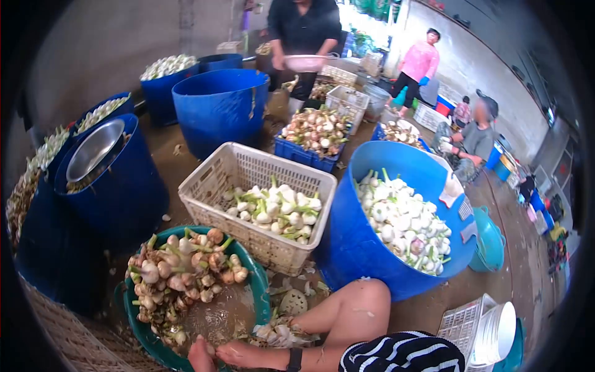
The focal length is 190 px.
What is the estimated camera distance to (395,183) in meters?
0.819

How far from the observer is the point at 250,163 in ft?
2.828

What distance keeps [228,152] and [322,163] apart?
48.7cm

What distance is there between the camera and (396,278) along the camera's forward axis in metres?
0.393

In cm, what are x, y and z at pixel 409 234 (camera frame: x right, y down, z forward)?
(36.6, 14.8, 51.5)

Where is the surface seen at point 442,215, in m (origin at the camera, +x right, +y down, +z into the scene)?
(0.735, 0.134, 0.732)

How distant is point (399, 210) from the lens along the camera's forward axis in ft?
2.090

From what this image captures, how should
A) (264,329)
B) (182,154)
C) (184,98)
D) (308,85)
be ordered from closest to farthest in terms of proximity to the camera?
1. (264,329)
2. (184,98)
3. (182,154)
4. (308,85)

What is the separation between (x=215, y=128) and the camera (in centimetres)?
93.5

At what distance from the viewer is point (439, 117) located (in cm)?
243.6

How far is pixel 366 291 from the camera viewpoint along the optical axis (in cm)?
40.0

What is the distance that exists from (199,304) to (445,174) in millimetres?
1163

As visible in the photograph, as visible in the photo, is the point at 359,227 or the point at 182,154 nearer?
the point at 359,227

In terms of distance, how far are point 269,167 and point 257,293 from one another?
0.528m

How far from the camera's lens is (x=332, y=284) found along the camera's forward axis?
720mm

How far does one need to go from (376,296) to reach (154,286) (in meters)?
0.625

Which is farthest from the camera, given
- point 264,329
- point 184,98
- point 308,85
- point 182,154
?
point 308,85

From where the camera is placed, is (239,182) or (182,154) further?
(182,154)

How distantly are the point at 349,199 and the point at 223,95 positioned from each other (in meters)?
0.778

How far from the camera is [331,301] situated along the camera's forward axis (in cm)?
47.0

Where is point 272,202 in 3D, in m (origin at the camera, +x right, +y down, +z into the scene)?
(-0.095, 0.062, 0.828)

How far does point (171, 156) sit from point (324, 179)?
1059mm

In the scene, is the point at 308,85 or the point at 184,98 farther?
the point at 308,85
